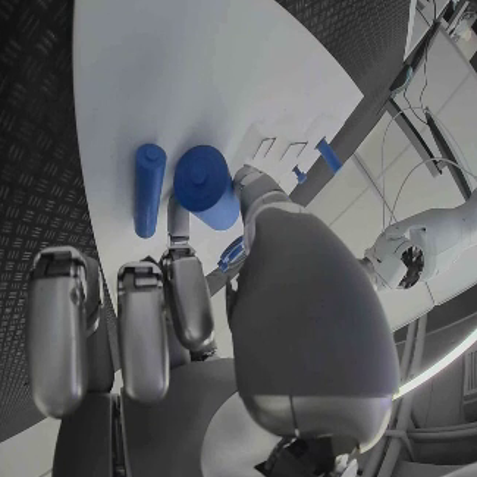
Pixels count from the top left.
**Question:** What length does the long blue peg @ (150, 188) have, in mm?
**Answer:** About 46 mm

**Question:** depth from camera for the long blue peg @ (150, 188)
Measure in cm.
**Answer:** About 8.6 cm

